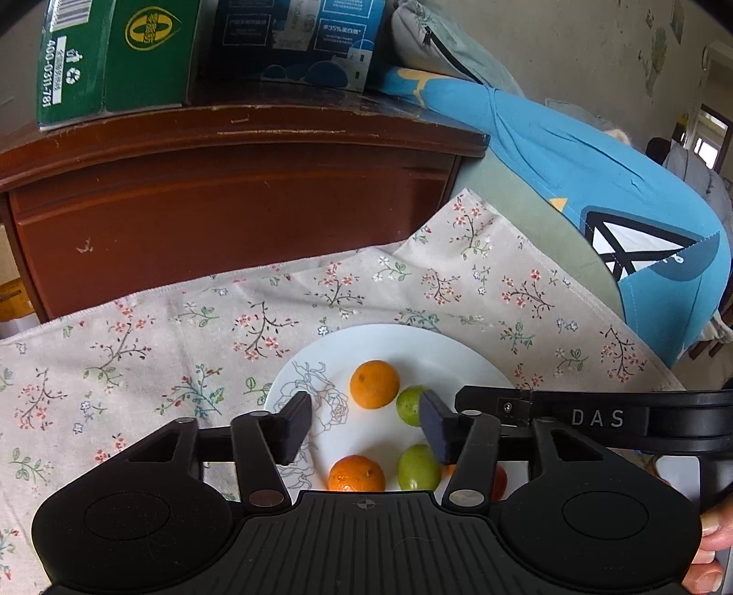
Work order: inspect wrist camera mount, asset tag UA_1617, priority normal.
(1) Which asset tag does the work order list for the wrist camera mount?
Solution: UA_1617
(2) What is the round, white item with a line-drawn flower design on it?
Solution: Plate
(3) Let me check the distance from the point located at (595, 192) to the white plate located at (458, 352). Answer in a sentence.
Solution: The estimated distance from the white plate located at (458, 352) to the point located at (595, 192) is 0.202 meters.
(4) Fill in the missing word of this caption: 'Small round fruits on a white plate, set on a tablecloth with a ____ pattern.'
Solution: Floral
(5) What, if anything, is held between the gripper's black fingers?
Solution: The gripper isn't holding anything.
